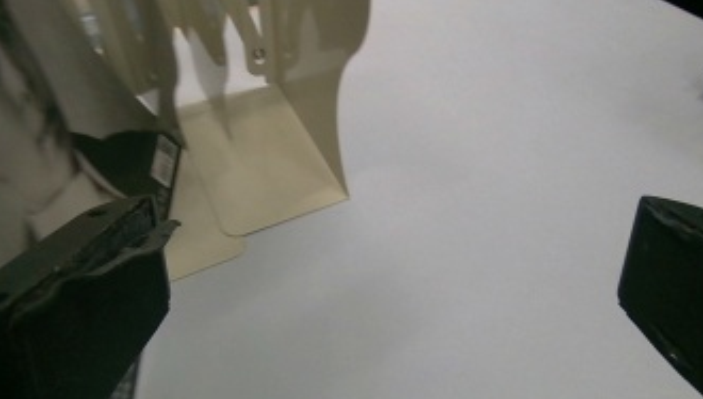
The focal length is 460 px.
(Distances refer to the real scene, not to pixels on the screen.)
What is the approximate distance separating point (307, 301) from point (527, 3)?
0.435 metres

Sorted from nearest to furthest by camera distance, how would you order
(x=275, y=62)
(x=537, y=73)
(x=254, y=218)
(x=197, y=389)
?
(x=197, y=389) → (x=254, y=218) → (x=275, y=62) → (x=537, y=73)

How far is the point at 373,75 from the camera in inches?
16.13

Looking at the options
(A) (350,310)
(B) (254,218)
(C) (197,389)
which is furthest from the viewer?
(B) (254,218)

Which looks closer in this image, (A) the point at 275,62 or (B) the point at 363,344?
(B) the point at 363,344

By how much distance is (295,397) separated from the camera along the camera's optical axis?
0.230 metres

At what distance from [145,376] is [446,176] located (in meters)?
0.227

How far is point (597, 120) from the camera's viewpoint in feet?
1.273

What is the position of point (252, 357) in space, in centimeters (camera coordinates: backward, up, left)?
(-24.3, -8.4, 5.2)

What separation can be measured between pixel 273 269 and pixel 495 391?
14.2 cm

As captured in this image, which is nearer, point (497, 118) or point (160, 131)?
point (160, 131)

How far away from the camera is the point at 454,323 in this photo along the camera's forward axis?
0.261 metres

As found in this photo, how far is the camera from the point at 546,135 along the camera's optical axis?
0.372 m

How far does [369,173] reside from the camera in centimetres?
33.3

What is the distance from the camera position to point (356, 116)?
1.224 ft

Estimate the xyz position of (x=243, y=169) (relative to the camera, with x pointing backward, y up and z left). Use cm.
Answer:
(-32.8, 2.1, 7.5)

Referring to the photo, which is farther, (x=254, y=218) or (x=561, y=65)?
(x=561, y=65)

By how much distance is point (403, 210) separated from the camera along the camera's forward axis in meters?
0.312

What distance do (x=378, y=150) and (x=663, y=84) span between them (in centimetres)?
29.7

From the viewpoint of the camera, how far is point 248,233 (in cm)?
29.3

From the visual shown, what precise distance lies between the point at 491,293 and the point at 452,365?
53mm

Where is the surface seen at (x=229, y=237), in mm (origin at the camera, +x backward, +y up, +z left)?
(-290, -24, 76)

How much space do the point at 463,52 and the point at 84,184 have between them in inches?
13.56
